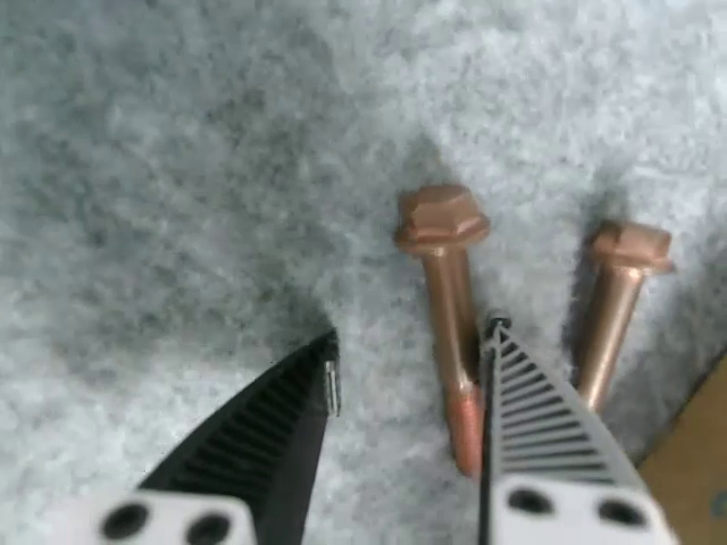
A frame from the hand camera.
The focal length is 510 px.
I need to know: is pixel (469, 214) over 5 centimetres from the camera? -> yes
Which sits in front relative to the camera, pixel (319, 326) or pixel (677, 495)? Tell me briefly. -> Looks like pixel (319, 326).
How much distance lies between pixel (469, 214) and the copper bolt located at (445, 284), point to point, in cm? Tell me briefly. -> Somewhere around 1.8 centimetres.
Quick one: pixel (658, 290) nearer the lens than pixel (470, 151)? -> no
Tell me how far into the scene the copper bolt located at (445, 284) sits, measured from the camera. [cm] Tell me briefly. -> 12.5 centimetres.
